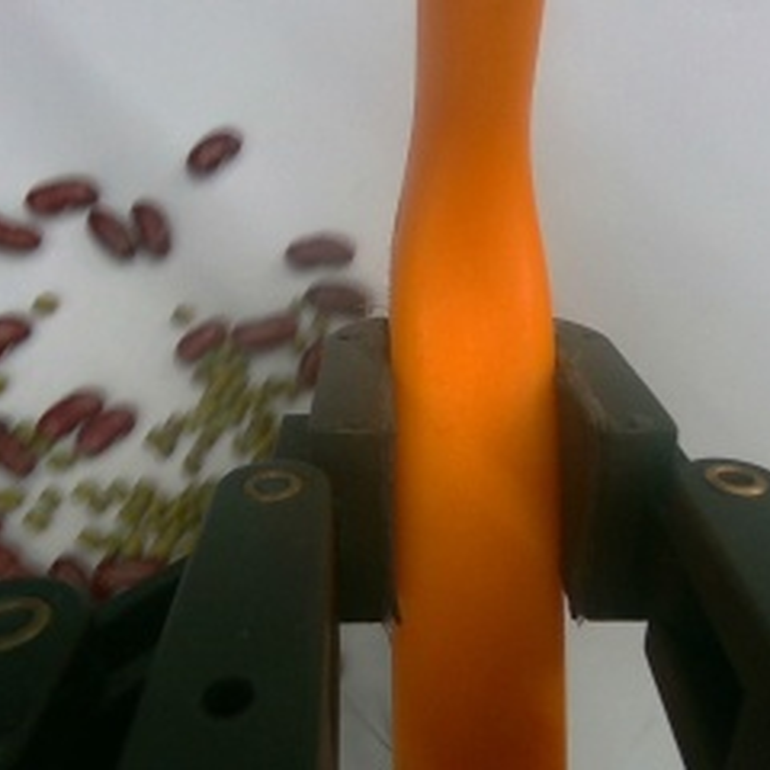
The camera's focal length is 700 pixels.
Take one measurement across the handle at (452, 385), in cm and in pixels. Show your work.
Actual size: about 1.9 cm
Endpoints: (397, 386), (554, 384)
Size in the image = sqrt((554 - 397)^2 + (386 - 384)^2) = 157 px
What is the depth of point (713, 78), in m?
0.23
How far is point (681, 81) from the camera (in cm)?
22.3
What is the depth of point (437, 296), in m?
0.08
